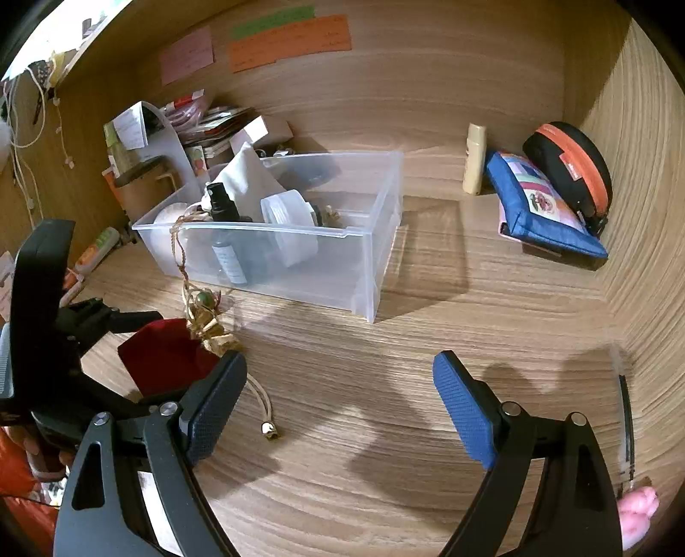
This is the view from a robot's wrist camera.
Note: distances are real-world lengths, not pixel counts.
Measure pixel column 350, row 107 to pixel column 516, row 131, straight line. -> Best guess: 0.252 metres.
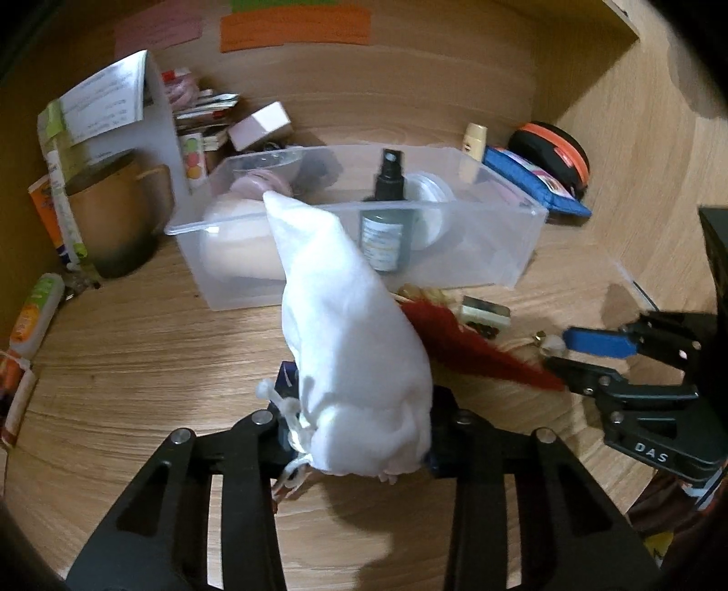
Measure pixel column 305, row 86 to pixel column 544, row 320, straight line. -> Best guess: 0.399 metres.
